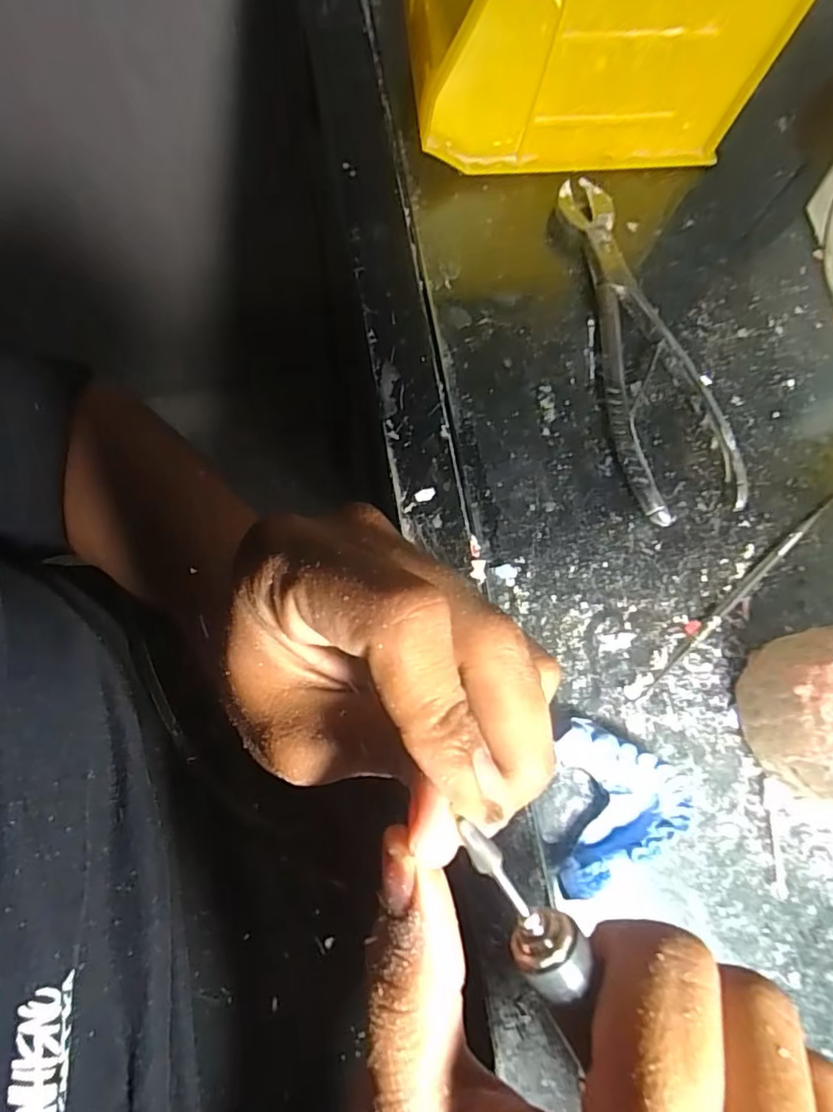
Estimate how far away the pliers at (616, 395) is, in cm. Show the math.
Edges: (605, 193), (735, 514)
True span across the line of sight ≈ 18.0 cm
Span in pixels = √((735 − 605)² + (514 − 193)²) = 346 px
Focal length ≈ 570 px
Distance = focal length × true span ÷ span in pixels = 570 × 18.0 ÷ 346 = 29.7 cm
